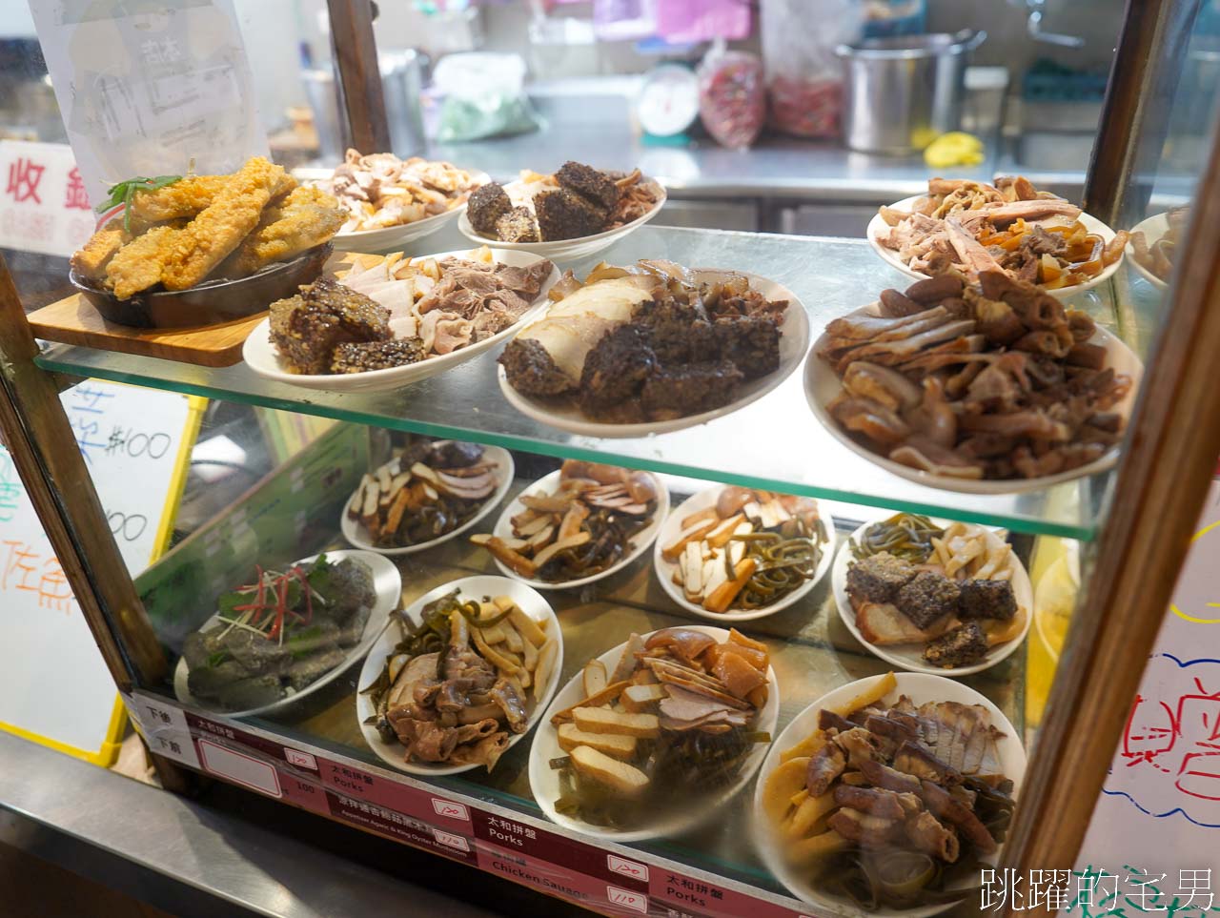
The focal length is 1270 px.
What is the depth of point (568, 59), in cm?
243.6
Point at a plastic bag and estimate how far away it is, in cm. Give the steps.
Pixel: (482, 96)
Edges: (436, 90), (532, 107)
Size in pixels = sqrt((532 - 436)^2 + (107 - 90)^2) = 97 px
True size ≈ 17.7 cm
Depth = focal length * true size / size in pixels = 1270 * 17.7 / 97 = 231.7 cm
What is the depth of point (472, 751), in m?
1.00
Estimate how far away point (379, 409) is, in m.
0.87
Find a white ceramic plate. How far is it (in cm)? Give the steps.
Pixel: (984, 486)
Edges: (818, 418), (1128, 420)
Size in pixels = sqrt((1128 - 818)^2 + (420 - 418)^2) = 310 px
True size ≈ 18.4 cm
Depth = focal length * true size / size in pixels = 1270 * 18.4 / 310 = 75.4 cm
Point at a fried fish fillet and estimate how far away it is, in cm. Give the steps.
Pixel: (188, 198)
Edges: (132, 210), (294, 178)
Size in pixels = sqrt((294 - 132)^2 + (210 - 178)^2) = 165 px
True size ≈ 12.4 cm
Depth = focal length * true size / size in pixels = 1270 * 12.4 / 165 = 95.4 cm
